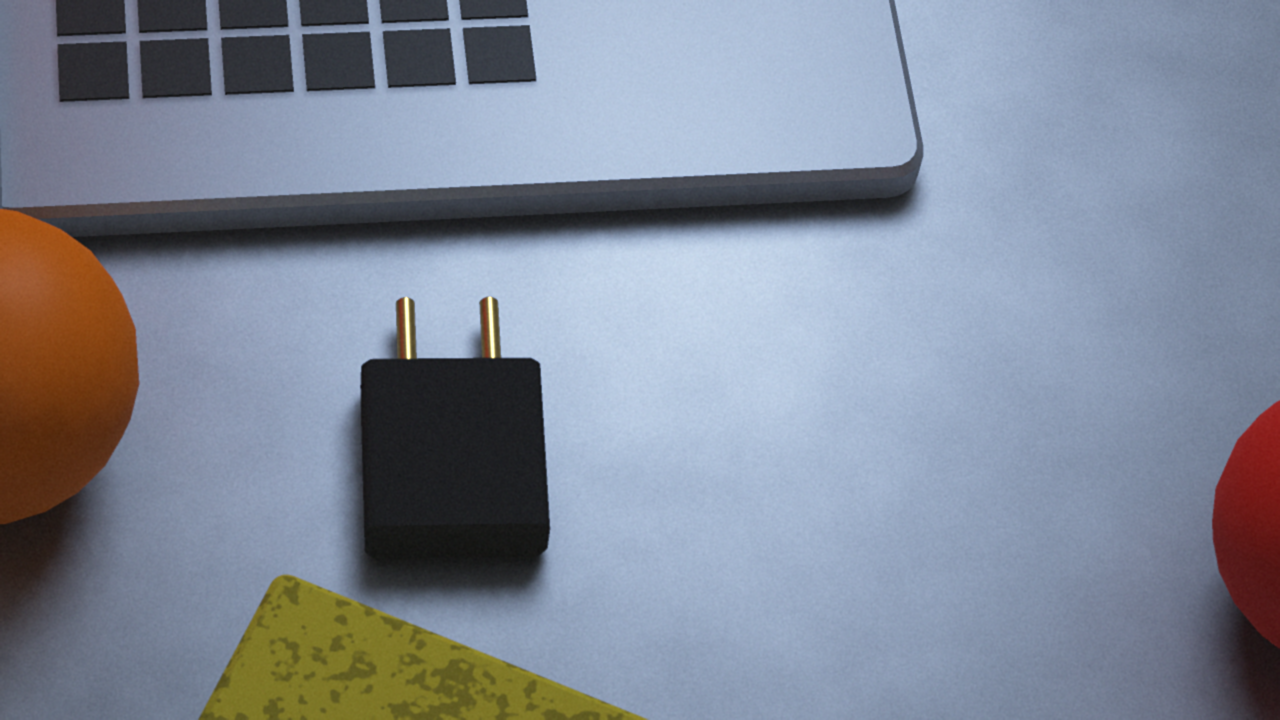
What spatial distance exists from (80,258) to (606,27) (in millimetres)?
157

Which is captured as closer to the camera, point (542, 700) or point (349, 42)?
point (542, 700)

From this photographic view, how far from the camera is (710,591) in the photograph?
0.74 metres

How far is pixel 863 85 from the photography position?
2.647ft

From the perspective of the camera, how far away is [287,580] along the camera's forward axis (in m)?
0.69

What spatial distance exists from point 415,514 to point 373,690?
0.202 ft

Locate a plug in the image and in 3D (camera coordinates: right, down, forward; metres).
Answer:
(453, 450), at (-0.041, 0.020, 0.742)

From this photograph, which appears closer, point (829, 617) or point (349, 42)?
point (829, 617)

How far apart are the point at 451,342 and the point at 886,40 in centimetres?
13.2

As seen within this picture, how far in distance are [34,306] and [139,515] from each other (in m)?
0.07

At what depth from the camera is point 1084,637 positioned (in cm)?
74.7

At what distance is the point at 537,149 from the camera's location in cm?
78.9

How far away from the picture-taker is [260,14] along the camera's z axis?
0.80m

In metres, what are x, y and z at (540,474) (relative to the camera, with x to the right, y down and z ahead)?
(-0.022, 0.025, 0.741)

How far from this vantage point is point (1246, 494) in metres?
0.72

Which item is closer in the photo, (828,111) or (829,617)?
(829,617)

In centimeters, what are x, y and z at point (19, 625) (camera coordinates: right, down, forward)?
(-13.3, 5.7, 72.5)

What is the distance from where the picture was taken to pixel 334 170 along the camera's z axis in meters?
0.78
